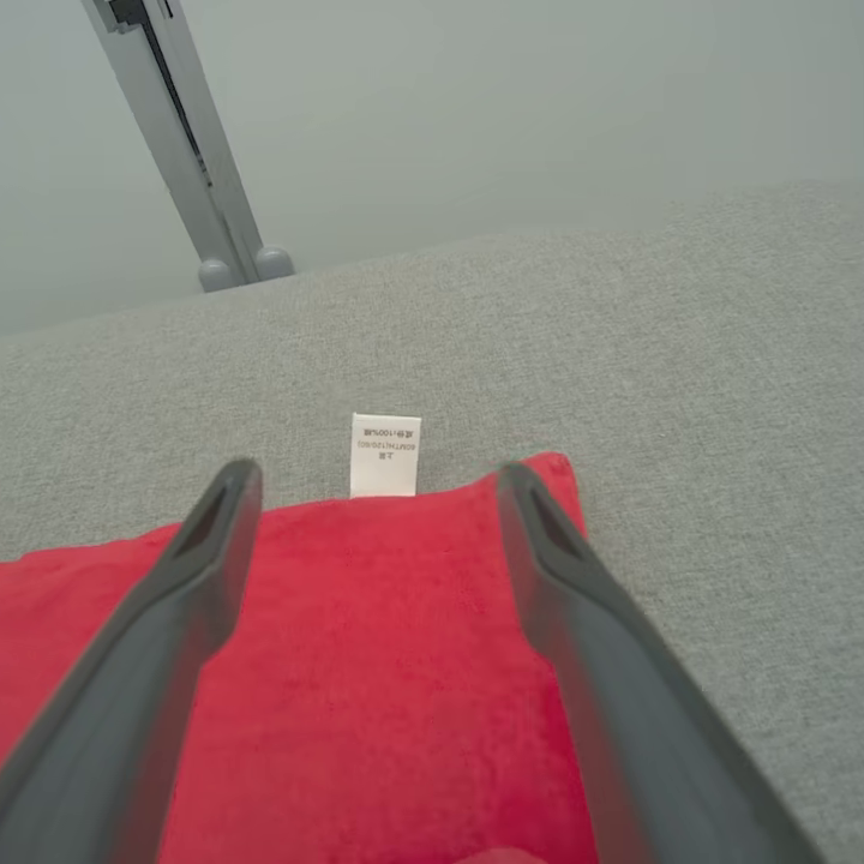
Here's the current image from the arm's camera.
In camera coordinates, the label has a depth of 0.229 metres.
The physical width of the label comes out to 0.025 metres.
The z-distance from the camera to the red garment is 0.172 metres.
